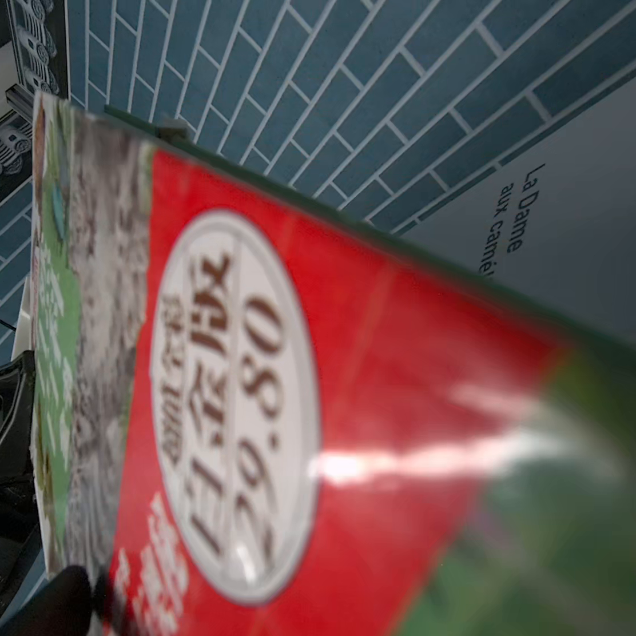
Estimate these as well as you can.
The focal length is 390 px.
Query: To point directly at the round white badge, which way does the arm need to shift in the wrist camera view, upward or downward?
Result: Up
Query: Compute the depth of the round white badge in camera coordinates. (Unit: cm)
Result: 5.6 cm
